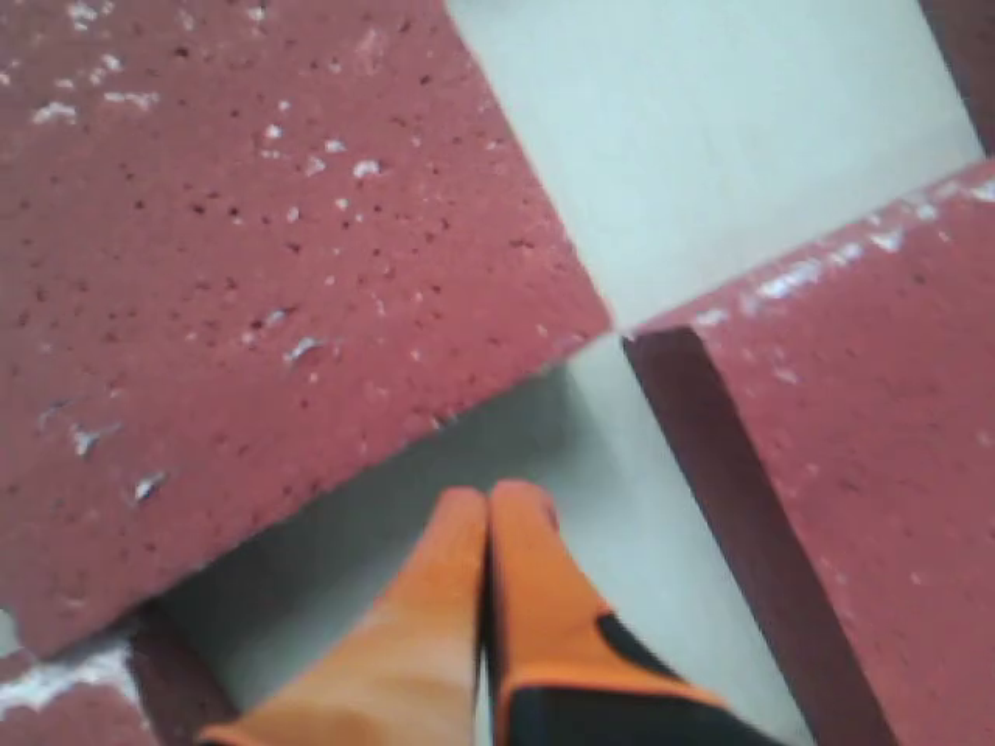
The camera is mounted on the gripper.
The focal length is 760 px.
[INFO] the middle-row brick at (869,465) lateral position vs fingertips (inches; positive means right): +3
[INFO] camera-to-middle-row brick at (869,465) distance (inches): 6
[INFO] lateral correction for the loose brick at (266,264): left
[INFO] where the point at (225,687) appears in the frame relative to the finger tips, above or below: below
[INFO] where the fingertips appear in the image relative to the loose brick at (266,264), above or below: below
